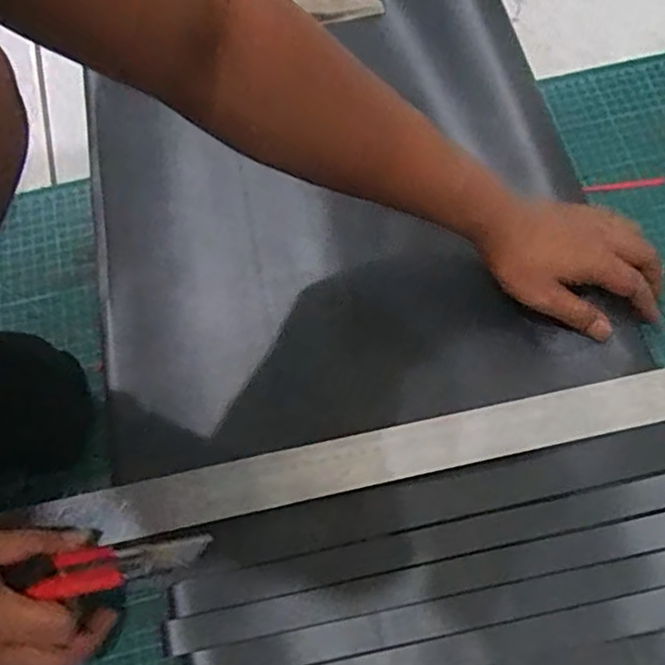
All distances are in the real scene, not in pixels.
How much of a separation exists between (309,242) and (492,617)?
321 mm

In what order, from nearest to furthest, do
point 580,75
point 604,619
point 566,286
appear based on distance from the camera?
point 604,619
point 566,286
point 580,75

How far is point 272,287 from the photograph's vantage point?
20.76 inches

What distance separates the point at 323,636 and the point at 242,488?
0.114 metres

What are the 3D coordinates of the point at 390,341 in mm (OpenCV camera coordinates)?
(47, 7, 502)

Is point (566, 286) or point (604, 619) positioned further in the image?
point (566, 286)

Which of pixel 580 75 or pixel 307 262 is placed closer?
pixel 307 262

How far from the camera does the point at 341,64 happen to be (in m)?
0.377

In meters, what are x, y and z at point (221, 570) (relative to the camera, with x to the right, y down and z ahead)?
(-0.075, 0.162, 0.433)

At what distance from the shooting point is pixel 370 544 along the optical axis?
435mm

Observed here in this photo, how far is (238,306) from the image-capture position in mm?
525

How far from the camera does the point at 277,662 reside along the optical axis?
1.344 ft

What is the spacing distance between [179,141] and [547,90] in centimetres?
34.3

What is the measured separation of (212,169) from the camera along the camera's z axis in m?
0.579

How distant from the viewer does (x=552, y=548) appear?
0.418 metres

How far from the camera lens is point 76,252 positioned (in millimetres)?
565

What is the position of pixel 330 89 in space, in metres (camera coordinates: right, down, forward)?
(0.000, -0.143, 0.384)

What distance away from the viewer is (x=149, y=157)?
0.584m

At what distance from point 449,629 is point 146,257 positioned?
1.215ft

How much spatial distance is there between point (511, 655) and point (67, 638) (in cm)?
27.3

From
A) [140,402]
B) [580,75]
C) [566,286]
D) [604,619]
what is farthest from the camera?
[580,75]

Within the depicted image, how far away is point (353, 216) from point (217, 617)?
324 millimetres
